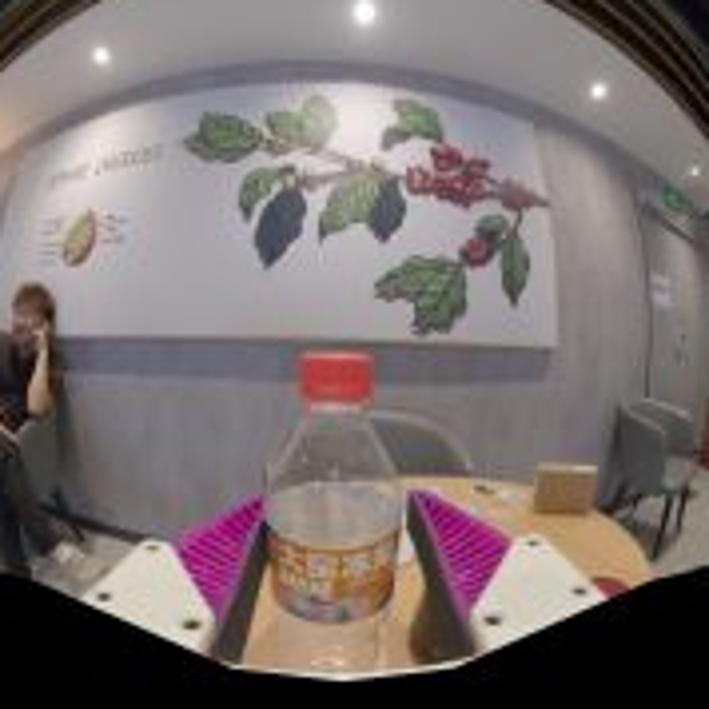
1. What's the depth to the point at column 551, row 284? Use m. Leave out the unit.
1.398
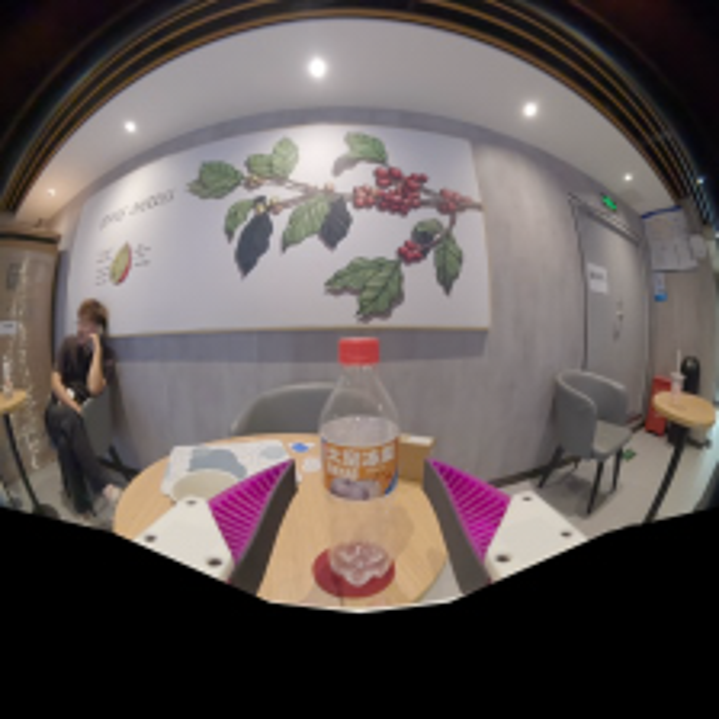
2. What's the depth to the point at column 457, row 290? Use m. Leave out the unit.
1.354
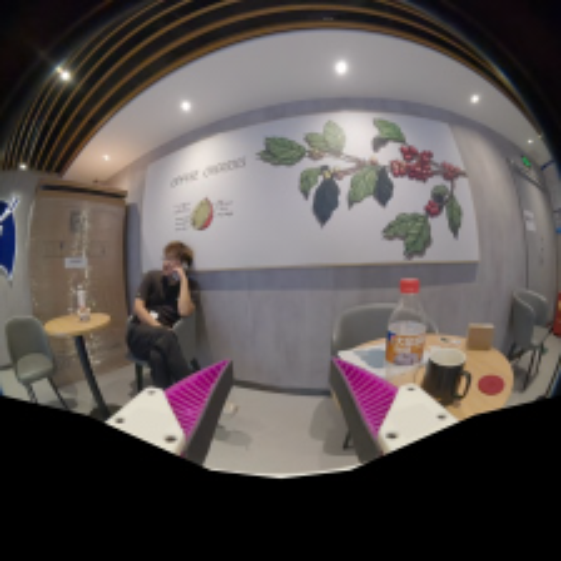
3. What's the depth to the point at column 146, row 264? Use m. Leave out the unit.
1.856
